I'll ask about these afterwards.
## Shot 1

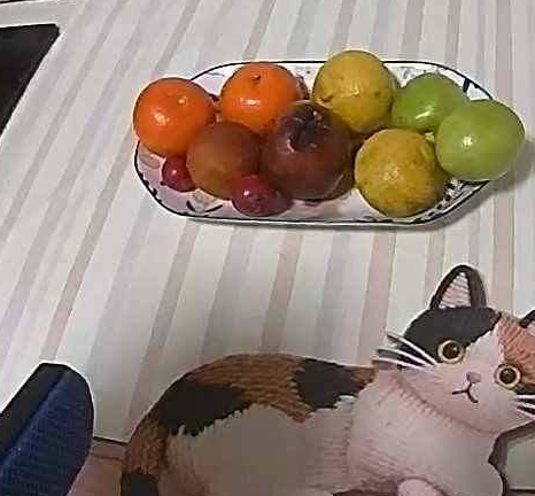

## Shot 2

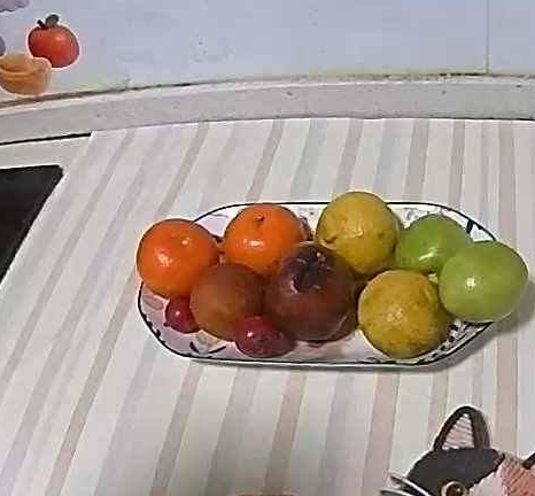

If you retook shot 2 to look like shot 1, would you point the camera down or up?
Down.
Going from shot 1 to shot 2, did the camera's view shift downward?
No.
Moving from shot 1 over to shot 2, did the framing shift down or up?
Up.
